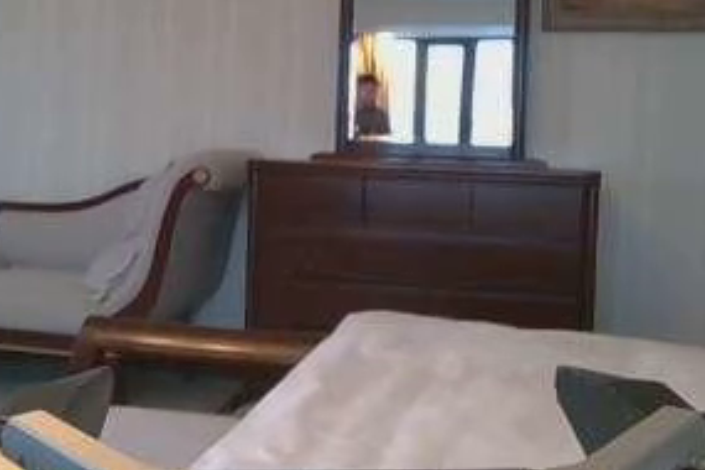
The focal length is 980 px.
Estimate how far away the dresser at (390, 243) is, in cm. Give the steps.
Physical size ≈ 109.7 cm
Edges: (251, 243), (594, 243)
Size in the image = 594 − 251 = 343 px
Distance from the camera = focal length × physical size / size in the image = 980 × 109.7 / 343 = 313.4 cm
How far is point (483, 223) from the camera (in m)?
3.080
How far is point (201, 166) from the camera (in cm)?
302.6
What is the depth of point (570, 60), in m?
3.443
